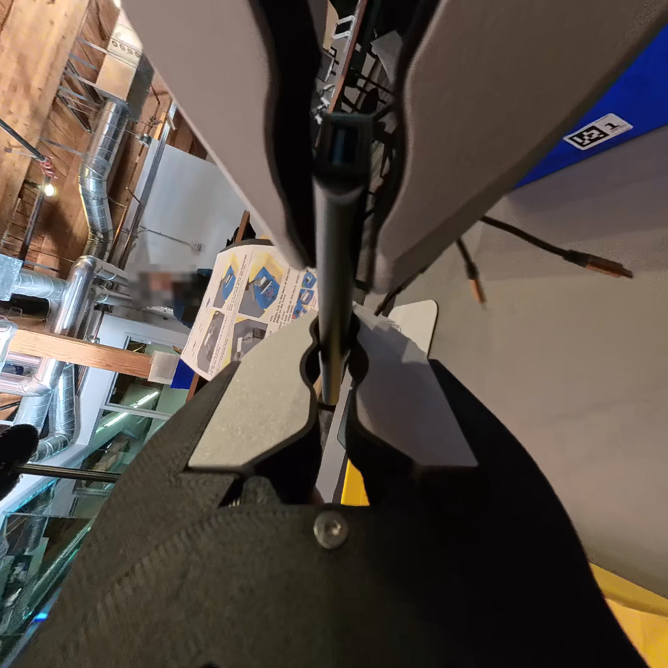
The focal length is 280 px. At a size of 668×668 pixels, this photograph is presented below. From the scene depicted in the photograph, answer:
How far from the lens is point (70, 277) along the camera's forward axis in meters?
2.555

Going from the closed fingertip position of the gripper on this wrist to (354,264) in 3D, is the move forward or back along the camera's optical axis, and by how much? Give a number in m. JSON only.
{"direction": "back", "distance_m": 0.080}

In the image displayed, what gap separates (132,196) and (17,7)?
5.201 feet

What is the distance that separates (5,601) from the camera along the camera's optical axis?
3.312m

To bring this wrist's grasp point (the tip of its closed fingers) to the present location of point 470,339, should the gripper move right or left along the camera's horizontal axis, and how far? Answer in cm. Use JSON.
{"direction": "right", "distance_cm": 18.5}

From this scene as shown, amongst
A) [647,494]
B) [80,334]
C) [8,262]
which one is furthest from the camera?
[80,334]

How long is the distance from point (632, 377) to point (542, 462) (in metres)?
0.101

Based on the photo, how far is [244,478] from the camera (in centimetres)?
6.2

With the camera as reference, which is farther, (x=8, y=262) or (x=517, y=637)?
(x=8, y=262)

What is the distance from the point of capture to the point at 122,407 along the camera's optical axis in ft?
11.867

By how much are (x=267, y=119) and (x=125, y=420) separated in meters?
5.969

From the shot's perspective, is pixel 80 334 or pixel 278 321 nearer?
pixel 278 321

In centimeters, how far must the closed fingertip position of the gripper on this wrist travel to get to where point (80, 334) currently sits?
358.8

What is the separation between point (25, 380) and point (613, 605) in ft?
11.992

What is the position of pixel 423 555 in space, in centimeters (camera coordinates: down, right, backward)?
(3.6, 1.5, -4.6)

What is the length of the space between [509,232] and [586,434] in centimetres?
24.2

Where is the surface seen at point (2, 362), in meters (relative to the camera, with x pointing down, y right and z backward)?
(0.214, -2.465, -2.087)

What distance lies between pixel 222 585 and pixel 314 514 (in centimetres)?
1.7

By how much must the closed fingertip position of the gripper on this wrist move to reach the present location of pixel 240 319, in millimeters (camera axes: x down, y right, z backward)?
(-17, -177, -391)

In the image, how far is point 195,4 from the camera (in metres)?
0.035

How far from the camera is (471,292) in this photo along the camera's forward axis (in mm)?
401

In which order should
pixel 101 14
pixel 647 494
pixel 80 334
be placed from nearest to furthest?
1. pixel 647 494
2. pixel 80 334
3. pixel 101 14

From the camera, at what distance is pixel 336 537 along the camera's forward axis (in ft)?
0.167

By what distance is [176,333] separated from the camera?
3777mm

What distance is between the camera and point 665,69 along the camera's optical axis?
0.192 metres

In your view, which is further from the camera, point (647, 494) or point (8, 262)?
point (8, 262)

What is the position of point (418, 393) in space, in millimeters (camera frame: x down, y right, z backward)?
(17, 25, -81)
